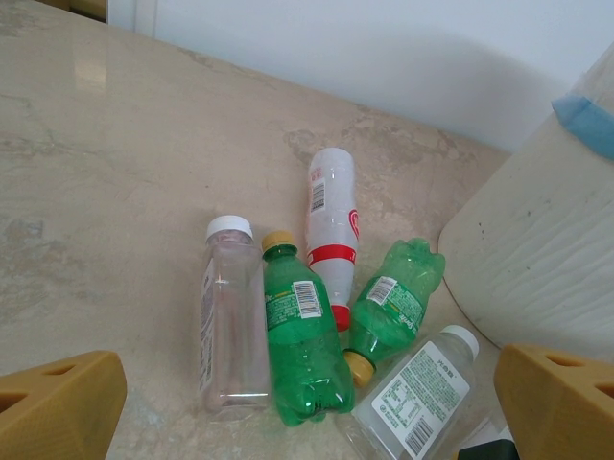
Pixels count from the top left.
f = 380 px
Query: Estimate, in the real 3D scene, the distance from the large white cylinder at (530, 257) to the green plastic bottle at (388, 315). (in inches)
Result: ~6.0 inches
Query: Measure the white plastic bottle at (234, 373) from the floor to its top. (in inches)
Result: ~2.5 inches
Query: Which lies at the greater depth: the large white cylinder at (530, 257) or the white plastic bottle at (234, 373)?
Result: the large white cylinder
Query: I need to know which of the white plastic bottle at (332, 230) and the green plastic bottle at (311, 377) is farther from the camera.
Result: the white plastic bottle
